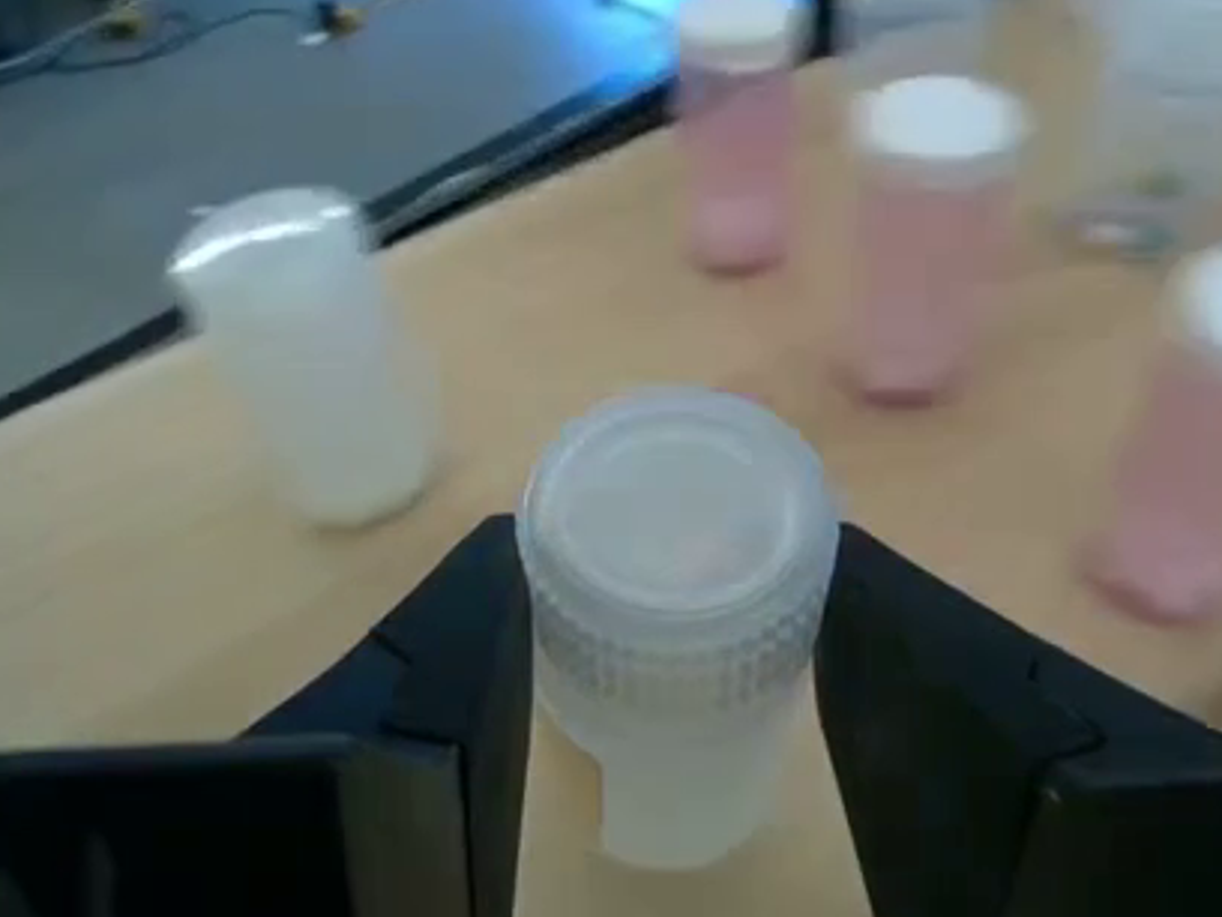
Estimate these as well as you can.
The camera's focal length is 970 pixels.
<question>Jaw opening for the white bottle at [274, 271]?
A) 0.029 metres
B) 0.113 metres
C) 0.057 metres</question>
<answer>A</answer>
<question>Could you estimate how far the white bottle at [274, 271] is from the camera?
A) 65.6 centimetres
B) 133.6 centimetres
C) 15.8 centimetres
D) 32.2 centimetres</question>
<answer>C</answer>
